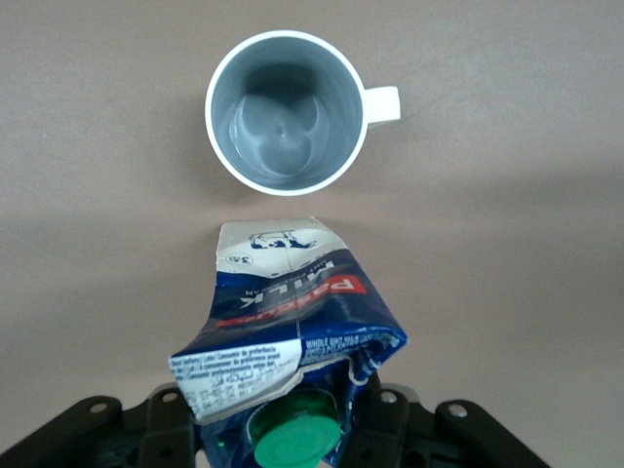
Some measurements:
Before grasping the cup at (287, 112), what lateral and vertical alignment move is needed? Answer: Move 0.4 in to the left and 5.6 in up.
How should I move — left/right, up/down — so the gripper aims at the milk at (292, 302)? Answer: 0.1 in to the right and 1.7 in up in the gripper's own frame.
Guess how far the milk at (292, 302) is from the lens. Answer: It's about 5.0 in away.
Given the gripper's current pointing direction, how far ahead of the fingertips is the cup at (287, 112)? Answer: Looks like 4.6 in.
